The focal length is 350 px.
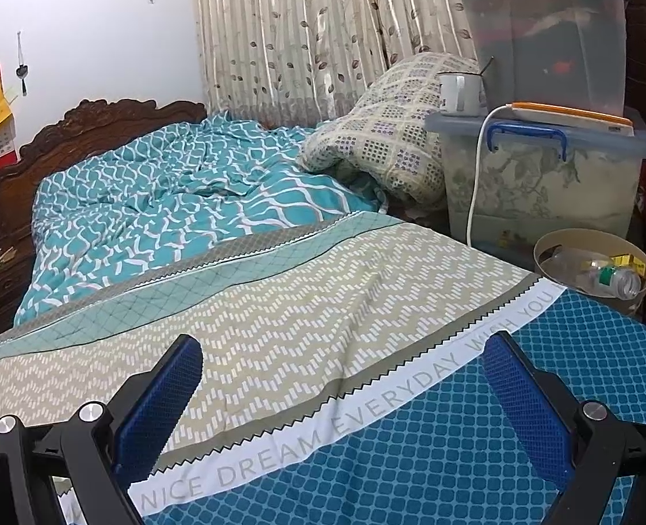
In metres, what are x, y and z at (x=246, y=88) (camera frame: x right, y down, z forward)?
(-0.498, -1.082, 1.999)

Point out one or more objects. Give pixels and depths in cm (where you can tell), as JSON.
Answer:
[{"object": "white mug", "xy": [458, 91], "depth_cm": 55.6}, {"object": "white cable", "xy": [476, 177]}, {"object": "tan wastebasket", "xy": [550, 252], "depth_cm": 51.7}, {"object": "checked pillow", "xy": [383, 138], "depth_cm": 74.6}, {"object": "clear plastic bottle", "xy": [608, 275]}, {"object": "bedspread", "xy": [412, 459], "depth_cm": 23.7}]

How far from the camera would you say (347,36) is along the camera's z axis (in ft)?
4.397

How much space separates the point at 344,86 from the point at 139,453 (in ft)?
5.527

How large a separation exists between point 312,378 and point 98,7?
260.8 centimetres

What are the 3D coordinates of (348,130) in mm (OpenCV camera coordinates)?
(59, -308, 788)

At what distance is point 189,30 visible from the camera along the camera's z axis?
203.5 cm

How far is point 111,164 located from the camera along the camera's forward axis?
1698 millimetres

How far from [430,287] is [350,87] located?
1332 mm

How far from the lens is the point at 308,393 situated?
1.056ft

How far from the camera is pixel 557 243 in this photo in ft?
1.695

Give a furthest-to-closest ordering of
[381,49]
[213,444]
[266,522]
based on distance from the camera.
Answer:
[381,49] > [213,444] > [266,522]

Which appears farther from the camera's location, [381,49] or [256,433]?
[381,49]

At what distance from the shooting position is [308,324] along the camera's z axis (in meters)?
0.425

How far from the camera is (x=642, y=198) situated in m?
0.830

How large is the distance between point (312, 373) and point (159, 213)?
2.980ft

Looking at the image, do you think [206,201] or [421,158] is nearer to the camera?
[421,158]

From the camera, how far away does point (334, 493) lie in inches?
8.66
